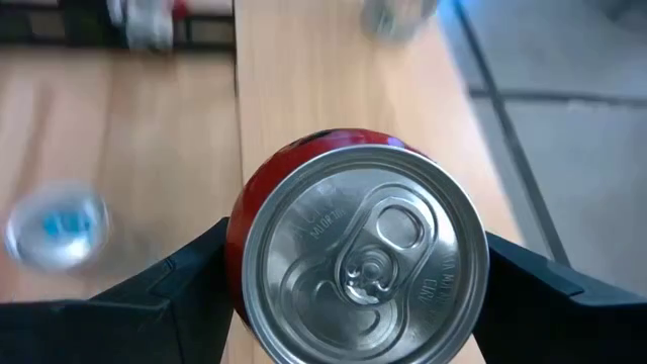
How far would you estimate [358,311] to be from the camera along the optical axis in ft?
0.25

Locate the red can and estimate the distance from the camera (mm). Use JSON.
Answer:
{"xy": [359, 254], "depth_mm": 75}

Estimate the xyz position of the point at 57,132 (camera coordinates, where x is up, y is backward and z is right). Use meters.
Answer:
(0.049, -0.352, -0.287)

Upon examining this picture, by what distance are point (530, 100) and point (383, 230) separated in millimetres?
2080

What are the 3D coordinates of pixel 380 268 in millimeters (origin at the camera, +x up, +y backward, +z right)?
(-21, -76, 14)

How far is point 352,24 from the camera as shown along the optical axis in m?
0.30

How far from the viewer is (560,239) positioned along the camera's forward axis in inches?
56.54

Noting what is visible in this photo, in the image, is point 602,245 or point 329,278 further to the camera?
point 602,245

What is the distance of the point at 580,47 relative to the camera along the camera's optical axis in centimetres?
207.6

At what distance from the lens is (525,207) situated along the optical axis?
147.1 cm

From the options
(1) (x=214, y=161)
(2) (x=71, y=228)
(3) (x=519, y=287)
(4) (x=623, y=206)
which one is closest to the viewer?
(3) (x=519, y=287)

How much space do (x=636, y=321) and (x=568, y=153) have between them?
6.652 feet

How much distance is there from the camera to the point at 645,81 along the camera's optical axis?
6.723 feet

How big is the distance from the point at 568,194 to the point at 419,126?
1690mm

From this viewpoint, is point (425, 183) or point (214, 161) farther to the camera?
point (214, 161)

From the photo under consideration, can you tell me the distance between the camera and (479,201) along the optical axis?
0.25 m

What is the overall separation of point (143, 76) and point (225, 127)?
0.12 meters

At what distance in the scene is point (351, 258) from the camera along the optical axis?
7.5 cm
